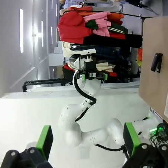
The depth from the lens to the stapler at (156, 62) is 27.8 inches.
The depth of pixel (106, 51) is 74.8 inches.
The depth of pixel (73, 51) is 73.3 inches.
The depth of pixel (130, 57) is 120.1 inches.
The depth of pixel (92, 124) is 84.3 inches.
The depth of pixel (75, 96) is 76.6 inches.
